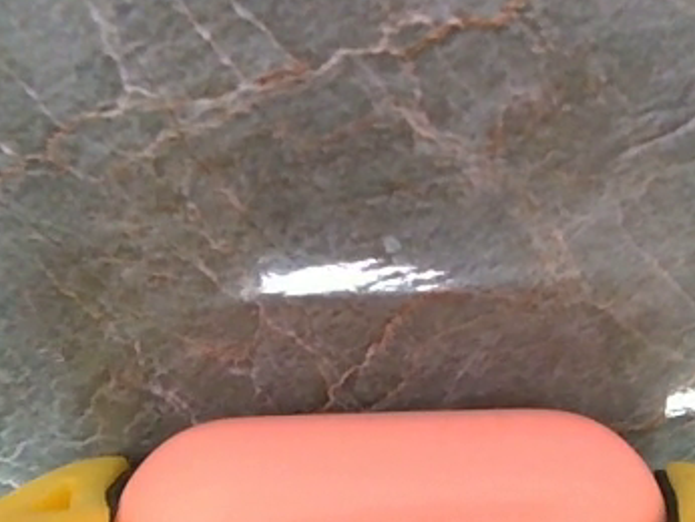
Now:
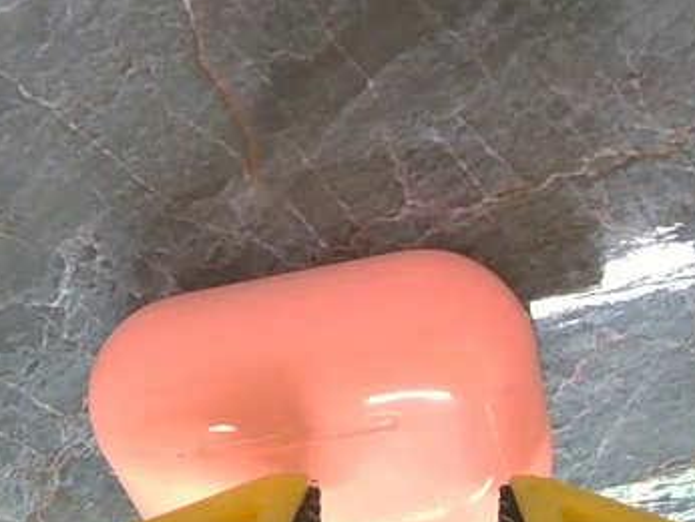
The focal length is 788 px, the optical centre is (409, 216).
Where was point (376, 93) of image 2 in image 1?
out of view
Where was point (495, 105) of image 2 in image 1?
out of view
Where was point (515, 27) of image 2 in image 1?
out of view
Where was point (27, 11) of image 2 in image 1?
out of view
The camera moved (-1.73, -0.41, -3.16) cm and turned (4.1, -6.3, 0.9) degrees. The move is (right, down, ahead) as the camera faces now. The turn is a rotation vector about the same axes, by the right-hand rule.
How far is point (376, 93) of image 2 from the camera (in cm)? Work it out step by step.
Same point in image 1: out of view, so can't triangulate
Depth by eye: about 9.8 cm
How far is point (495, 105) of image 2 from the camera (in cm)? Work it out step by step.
Same point in image 1: out of view, so can't triangulate
Depth by eye: about 9.8 cm
